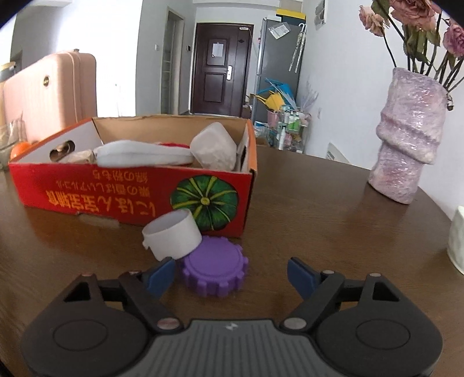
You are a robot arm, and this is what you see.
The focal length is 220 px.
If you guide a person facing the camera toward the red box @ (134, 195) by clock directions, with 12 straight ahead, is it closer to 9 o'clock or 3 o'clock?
3 o'clock
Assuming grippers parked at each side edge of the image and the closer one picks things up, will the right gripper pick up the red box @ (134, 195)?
no
